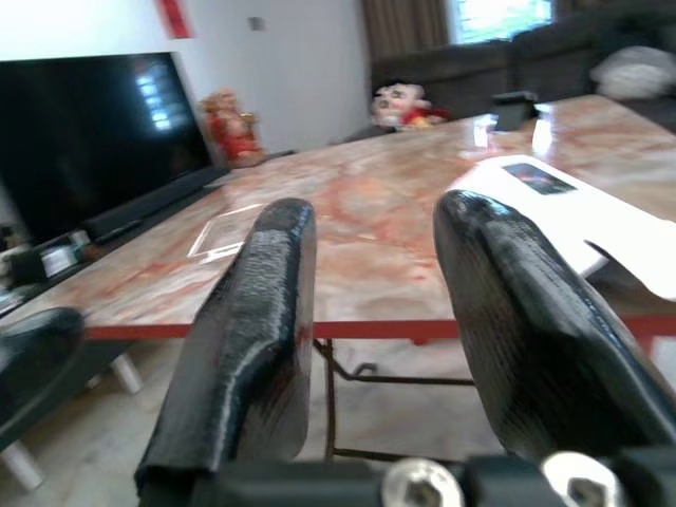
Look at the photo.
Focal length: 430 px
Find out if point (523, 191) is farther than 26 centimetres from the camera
Yes.
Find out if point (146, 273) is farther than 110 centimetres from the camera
No.
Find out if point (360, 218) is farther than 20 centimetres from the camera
Yes.
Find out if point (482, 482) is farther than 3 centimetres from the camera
Yes.
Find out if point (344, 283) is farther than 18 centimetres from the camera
Yes.
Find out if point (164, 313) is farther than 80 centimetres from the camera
No.
